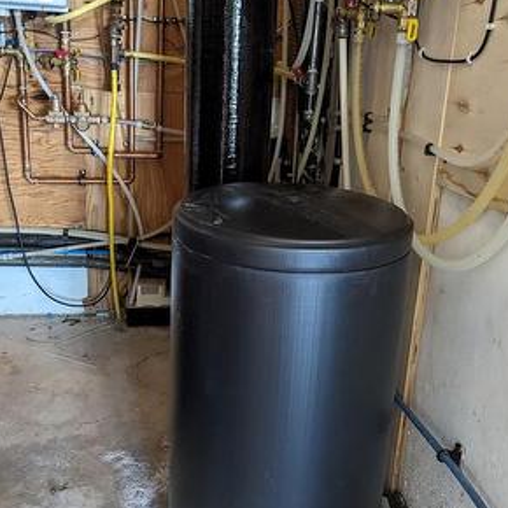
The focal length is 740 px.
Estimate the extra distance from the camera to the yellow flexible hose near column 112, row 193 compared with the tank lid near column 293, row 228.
Depth difference is 1.40 meters.

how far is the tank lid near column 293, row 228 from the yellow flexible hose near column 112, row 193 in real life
~1.52 meters

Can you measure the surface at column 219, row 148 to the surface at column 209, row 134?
roughly 0.05 meters

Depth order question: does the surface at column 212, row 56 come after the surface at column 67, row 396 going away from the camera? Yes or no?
no

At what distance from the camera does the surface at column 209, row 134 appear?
2.03 meters from the camera.

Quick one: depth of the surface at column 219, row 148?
2.02 meters from the camera.

